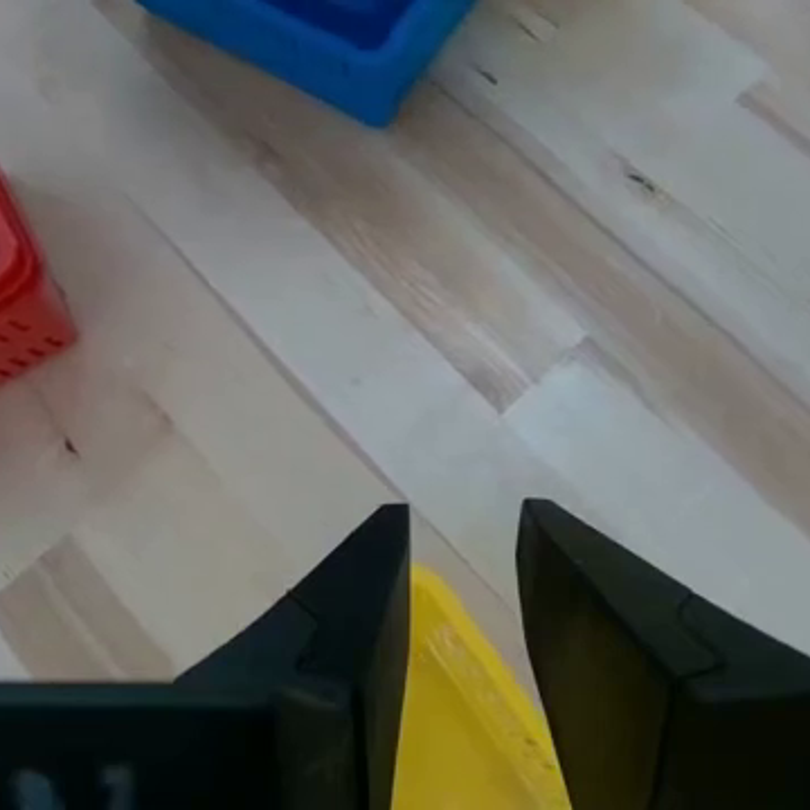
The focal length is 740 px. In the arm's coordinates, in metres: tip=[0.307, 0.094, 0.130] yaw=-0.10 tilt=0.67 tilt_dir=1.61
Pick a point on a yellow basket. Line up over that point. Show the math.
Yellow basket: at (475, 750)
Where the gripper would land: (472, 590)
Gap right in the picture ≈ 0.000 m
Gap up in the picture ≈ -0.048 m
Picture right, in the arm's axes = (cos(yaw), sin(yaw)) = (cos(-0.10), sin(-0.10)) = (0.995, -0.100)
Picture up, in the arm's axes = (-sin(yaw), cos(yaw)) = (0.100, 0.995)
Move = gap right * picture right + gap up * picture up = 0.000 * (0.995, -0.100) + (-0.048) * (0.100, 0.995) = (-0.005, -0.048) m
Goal = tip + move = (0.307, 0.094) + (-0.005, -0.048) = (0.302, 0.046) m
Length of the move = sqrt((-0.005)^2 + (-0.048)^2) = 0.048 m
Lined up already (within 0.02 m)? 0.048 >= 0.02, so no
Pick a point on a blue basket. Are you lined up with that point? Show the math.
Blue basket: at (352, 48)
Where the gripper would land: (472, 590)
Gap right in the picture ≈ -0.035 m
Gap up in the picture ≈ 0.182 m
Picture right, in the arm's axes = (cos(yaw), sin(yaw)) = (cos(-0.10), sin(-0.10)) = (0.995, -0.100)
Picture up, in the arm's axes = (-sin(yaw), cos(yaw)) = (0.100, 0.995)
Move = gap right * picture right + gap up * picture up = -0.035 * (0.995, -0.100) + 0.182 * (0.100, 0.995) = (-0.017, 0.185) m
Goal = tip + move = (0.307, 0.094) + (-0.017, 0.185) = (0.290, 0.279) m
Length of the move = sqrt((-0.017)^2 + 0.185^2) = 0.186 m
Lined up (within 0.02 m)? 0.186 >= 0.02, so no
